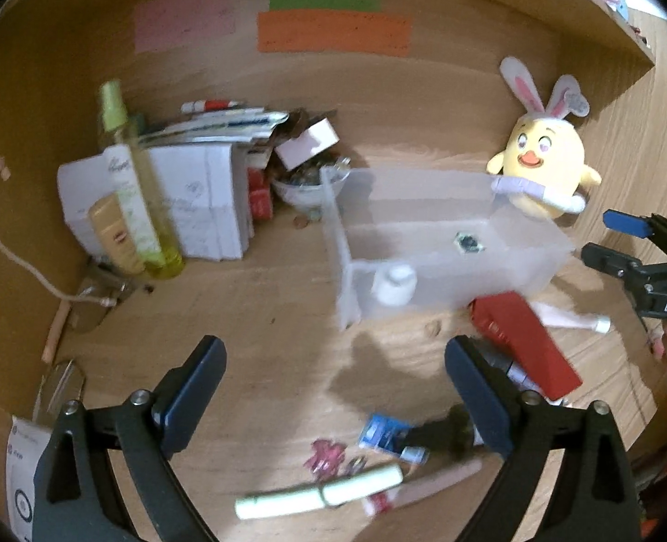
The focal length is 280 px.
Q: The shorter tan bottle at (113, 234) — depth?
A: 23.0 cm from the camera.
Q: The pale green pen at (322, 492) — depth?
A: 13.5 cm from the camera.
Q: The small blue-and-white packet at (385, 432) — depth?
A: 17.3 cm from the camera.
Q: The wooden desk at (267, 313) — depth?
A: 25.7 cm from the camera.
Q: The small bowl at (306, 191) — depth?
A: 32.5 cm from the camera.
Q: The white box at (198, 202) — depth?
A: 25.3 cm from the camera.
